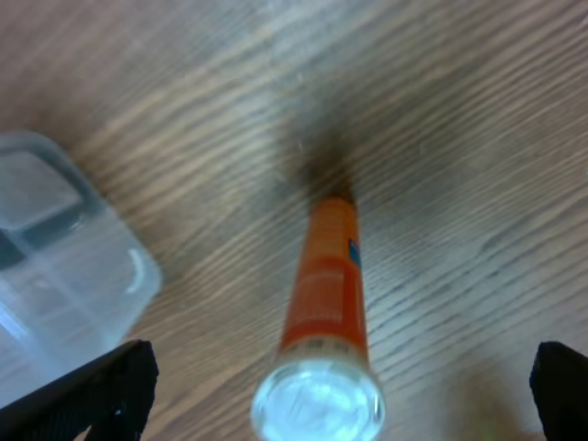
[request] Tell me the sideways offset of the orange Redoxon tube at pixel column 319, row 396 relative to the end effector. Report lengths in meters.
[reply] left by 0.005 m
